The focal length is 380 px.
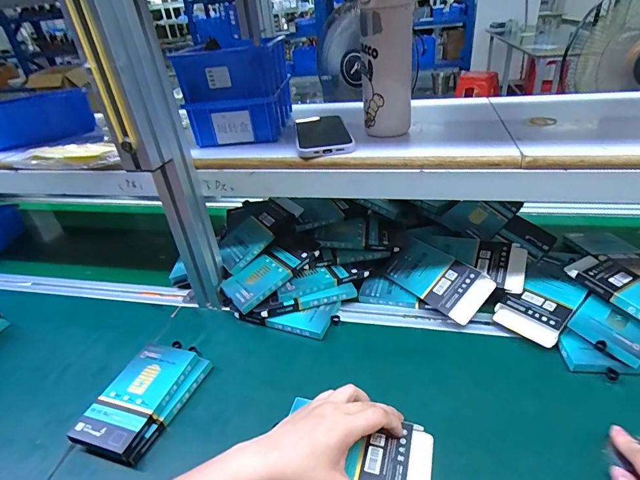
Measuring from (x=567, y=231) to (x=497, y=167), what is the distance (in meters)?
0.356

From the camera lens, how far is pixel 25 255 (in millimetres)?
952

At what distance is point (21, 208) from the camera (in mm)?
933

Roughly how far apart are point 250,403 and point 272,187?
27.8 centimetres

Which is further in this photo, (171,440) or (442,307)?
(442,307)

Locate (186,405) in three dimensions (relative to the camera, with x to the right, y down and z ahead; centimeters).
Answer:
(-16.1, 20.0, 46.1)

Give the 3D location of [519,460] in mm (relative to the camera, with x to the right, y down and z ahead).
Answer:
(198, 219, 372)

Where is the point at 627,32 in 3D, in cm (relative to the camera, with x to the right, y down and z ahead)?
(85.4, -57.7, 103.5)

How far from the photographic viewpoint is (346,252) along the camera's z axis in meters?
0.609

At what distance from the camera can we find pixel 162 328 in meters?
0.574

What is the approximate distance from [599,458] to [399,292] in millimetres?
287

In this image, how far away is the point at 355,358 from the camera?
19.29 inches

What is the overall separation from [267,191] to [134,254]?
0.987 metres

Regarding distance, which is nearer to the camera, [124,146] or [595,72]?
[124,146]

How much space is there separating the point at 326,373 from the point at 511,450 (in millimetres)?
217

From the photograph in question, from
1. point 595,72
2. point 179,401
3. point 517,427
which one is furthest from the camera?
point 595,72

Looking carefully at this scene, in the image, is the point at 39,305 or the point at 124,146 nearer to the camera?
the point at 124,146

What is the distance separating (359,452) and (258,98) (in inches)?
17.15

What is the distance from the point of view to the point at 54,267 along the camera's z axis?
0.799m

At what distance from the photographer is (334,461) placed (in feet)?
1.127

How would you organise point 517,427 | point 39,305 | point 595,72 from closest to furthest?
1. point 517,427
2. point 39,305
3. point 595,72

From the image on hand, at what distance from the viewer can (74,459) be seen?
42.2 centimetres

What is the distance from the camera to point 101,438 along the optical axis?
0.408m
